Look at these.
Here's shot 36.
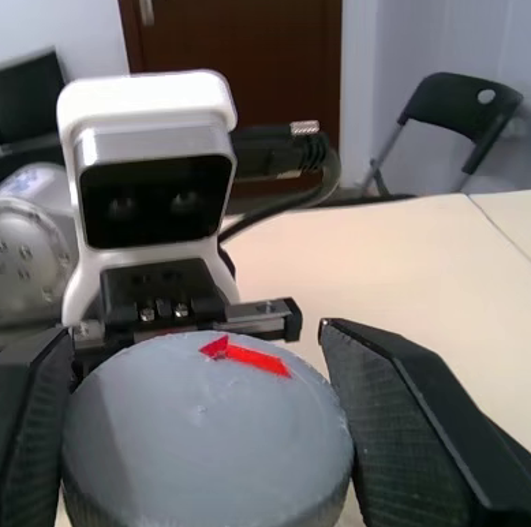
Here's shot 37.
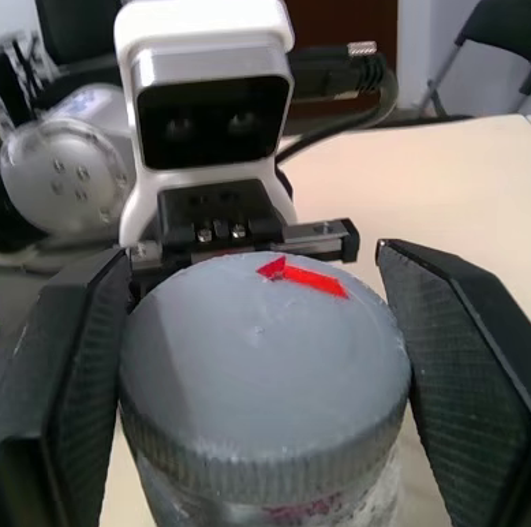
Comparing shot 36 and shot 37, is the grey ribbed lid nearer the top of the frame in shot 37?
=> yes
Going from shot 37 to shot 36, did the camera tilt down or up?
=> up
